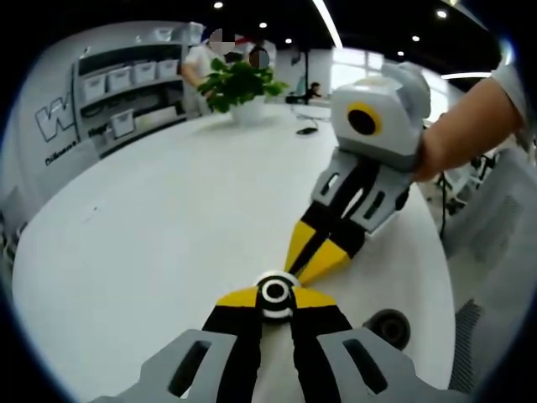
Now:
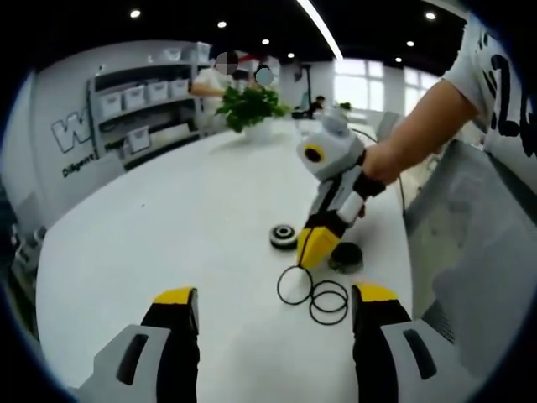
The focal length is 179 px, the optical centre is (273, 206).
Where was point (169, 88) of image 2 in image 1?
[157, 69]
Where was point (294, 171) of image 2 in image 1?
[293, 162]
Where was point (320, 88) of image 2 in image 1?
[317, 75]
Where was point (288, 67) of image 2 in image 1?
[284, 52]
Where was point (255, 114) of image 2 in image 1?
[244, 91]
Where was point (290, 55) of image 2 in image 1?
[288, 41]
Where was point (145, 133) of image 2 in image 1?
[129, 116]
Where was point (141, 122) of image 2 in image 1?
[126, 105]
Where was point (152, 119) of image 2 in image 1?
[138, 102]
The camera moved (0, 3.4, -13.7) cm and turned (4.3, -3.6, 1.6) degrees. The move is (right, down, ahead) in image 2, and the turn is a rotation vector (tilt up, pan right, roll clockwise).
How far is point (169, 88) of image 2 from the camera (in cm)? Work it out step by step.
In image 1: (157, 69)
Lens distortion: too large to triangulate
Depth ≈ 160.7 cm
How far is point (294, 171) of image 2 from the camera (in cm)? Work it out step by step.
In image 1: (293, 162)
Lens distortion: small
Corrected for the turn = (293, 162) rotated by (-4.3, 3.6, -1.6) degrees = (303, 175)
Shift in x = 303 - 294 = 9 px, too small to triangulate
Depth ≈ 48.8 cm
